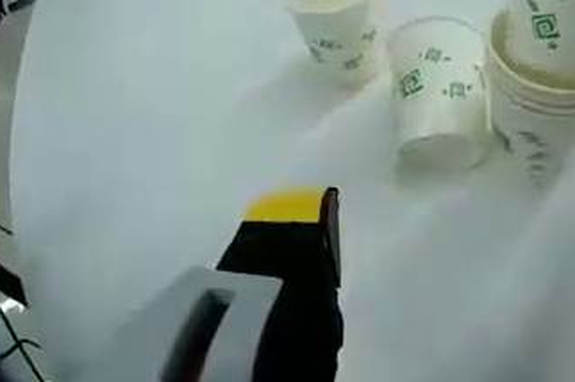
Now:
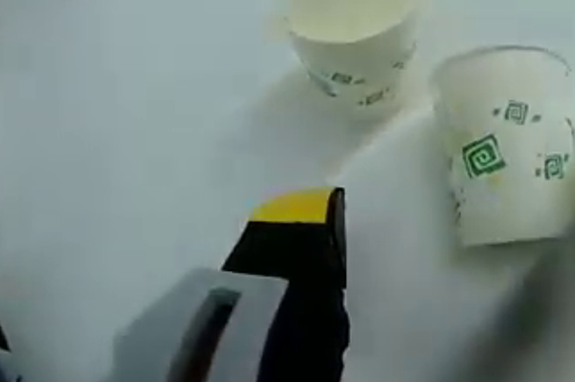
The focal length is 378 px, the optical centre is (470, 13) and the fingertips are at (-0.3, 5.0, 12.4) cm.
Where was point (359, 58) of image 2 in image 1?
[337, 27]
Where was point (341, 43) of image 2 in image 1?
[324, 14]
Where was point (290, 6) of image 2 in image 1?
out of view
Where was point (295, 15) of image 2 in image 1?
[294, 1]
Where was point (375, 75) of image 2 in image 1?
[350, 43]
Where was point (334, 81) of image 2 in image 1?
[322, 47]
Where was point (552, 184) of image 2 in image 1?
[457, 104]
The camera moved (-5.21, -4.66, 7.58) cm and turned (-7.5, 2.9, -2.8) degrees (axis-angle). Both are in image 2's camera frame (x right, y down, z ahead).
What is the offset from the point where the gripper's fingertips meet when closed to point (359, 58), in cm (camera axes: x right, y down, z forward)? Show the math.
In image 1: (337, 27)
Lens distortion: small
Without the rotation = (337, 27) rotated by (7.5, -2.9, 2.8) degrees = (315, -30)
Parallax in y = -30 - 58 = -88 px
Pixels from centre = -30 - 13 = -43 px
Depth = (focal length * move down - pixels from centre * move ahead) / parallax = (378 * (-4.66) - (-43) * 7.58) / (-88) = (-1761.48 - (-325.94)) / (-88) = -1435.54 / (-88) = 16.3 cm
Right of the camera: about -4.9 cm
Down from the camera: about 2.0 cm
From the fingertips = (right, down, depth) - fingertips = (-4.9, 2.0, 16.3) - (-0.3, 5.0, 12.4) = (-4.6, -3.0, 3.9) cm
Is that point where the fingertips would close? no
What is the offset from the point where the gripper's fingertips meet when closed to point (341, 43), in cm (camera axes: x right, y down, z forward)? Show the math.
In image 1: (324, 14)
Lens distortion: small
Without the rotation = (324, 14) rotated by (7.5, -2.9, 2.8) degrees = (301, -44)
Parallax in y = -44 - 43 = -87 px
Pixels from centre = -44 - 13 = -57 px
Depth = (focal length * move down - pixels from centre * move ahead) / parallax = (378 * (-4.66) - (-57) * 7.58) / (-87) = (-1761.48 - (-432.06)) / (-87) = -1329.42 / (-87) = 15.3 cm
Right of the camera: about -5.4 cm
Down from the camera: about 1.3 cm
From the fingertips = (right, down, depth) - fingertips = (-5.4, 1.3, 15.3) - (-0.3, 5.0, 12.4) = (-5.1, -3.7, 2.9) cm
Is that point where the fingertips would close? no
